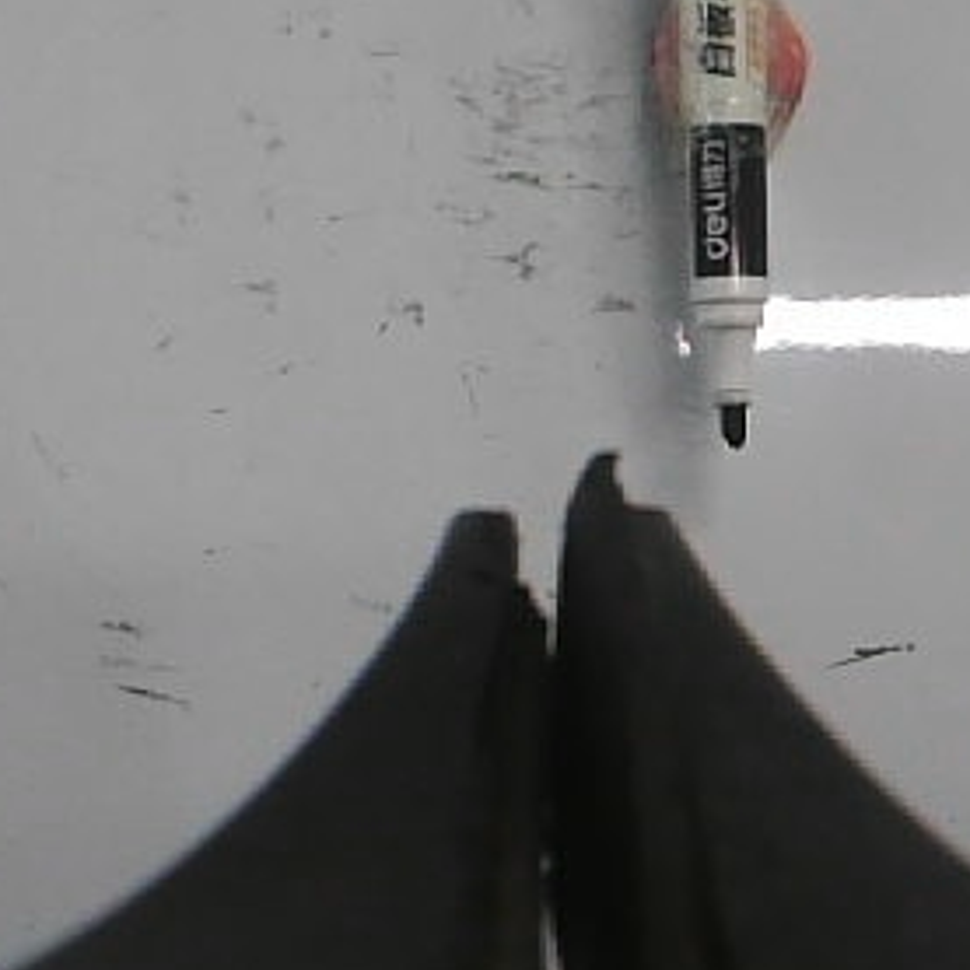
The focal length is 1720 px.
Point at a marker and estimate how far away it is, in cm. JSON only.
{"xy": [726, 54], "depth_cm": 31.3}
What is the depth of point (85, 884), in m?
0.324
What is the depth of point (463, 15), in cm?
34.0
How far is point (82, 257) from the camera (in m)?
0.335
